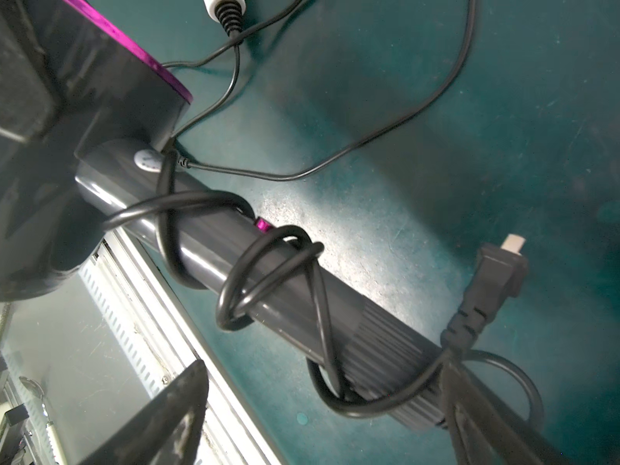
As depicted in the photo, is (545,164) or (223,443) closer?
(545,164)

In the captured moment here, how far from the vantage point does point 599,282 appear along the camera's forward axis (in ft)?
0.502

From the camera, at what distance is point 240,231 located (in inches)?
4.30

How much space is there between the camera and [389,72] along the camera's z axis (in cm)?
19.8

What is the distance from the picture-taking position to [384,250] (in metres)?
0.211

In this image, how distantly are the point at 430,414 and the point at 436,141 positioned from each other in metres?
0.162

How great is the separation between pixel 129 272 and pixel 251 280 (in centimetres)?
35.4

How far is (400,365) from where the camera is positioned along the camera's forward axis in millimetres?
100

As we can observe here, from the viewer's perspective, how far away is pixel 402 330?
0.107 metres

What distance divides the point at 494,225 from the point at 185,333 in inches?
13.27

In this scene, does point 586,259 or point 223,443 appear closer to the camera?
point 586,259

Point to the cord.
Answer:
[262, 282]

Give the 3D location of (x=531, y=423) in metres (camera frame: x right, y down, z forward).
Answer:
(0.128, 0.103, 0.149)

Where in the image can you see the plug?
[498,273]

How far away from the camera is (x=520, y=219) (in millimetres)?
168

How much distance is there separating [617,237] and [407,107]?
0.150 metres

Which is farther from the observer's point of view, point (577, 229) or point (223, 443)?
point (223, 443)

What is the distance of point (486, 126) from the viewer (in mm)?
173

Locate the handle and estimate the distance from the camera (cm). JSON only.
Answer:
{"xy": [342, 322], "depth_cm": 10.3}

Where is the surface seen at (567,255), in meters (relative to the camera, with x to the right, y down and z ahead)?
(0.163, 0.014, 0.159)
